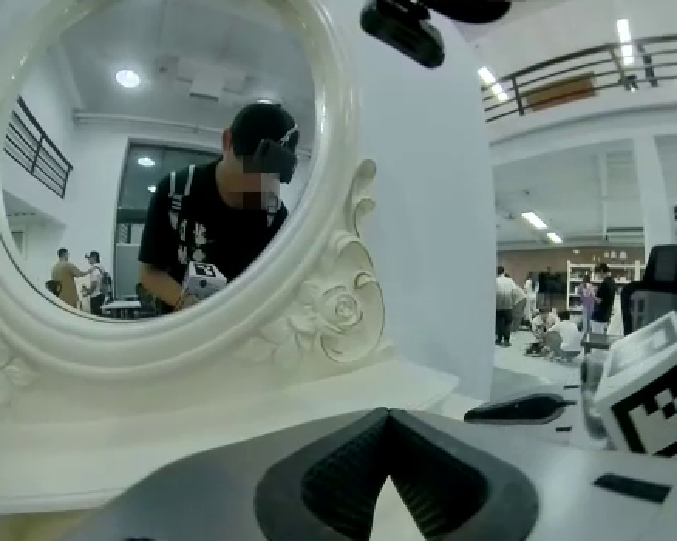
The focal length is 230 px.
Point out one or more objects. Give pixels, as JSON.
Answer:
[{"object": "mirror", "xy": [144, 138]}, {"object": "hall", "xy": [517, 309]}]

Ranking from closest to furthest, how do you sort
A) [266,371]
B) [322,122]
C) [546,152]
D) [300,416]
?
[300,416]
[266,371]
[322,122]
[546,152]

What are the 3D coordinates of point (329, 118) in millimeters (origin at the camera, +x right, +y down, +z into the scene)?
(-19, -229, 328)

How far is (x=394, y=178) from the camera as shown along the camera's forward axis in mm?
409

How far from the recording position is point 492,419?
0.512 ft

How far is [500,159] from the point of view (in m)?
2.253

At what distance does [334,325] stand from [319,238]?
112 mm

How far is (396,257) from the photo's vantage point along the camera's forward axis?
0.409 m

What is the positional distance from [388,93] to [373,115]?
0.084m

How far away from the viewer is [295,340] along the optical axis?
28.7cm

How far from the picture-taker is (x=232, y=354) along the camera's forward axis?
248 millimetres

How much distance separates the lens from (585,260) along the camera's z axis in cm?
288.9

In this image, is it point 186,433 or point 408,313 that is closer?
point 186,433

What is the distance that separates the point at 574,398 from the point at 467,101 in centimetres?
87.3

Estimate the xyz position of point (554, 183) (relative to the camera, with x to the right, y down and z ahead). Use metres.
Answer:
(2.863, -1.320, 2.329)

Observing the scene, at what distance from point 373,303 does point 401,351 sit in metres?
0.140

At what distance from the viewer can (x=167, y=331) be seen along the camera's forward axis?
204mm

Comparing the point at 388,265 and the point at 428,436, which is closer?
the point at 428,436
